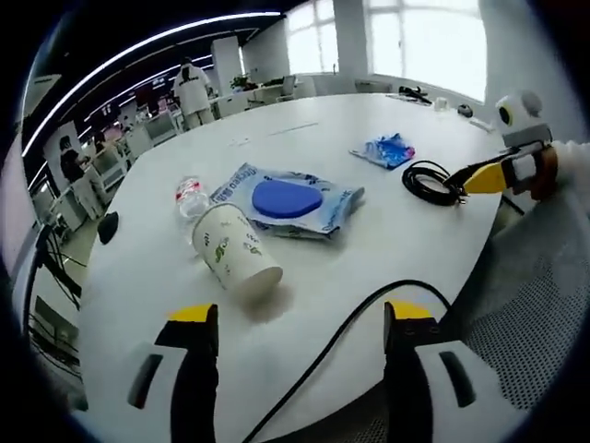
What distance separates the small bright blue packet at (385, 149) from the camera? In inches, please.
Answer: 15 inches
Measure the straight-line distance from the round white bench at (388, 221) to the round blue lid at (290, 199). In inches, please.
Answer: 5 inches
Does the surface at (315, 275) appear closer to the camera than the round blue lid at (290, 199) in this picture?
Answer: Yep
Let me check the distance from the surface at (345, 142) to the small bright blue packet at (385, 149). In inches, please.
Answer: 4 inches
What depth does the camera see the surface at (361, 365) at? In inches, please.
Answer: 5 inches
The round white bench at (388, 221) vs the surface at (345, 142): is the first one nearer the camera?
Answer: Yep
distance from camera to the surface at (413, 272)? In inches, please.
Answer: 7 inches
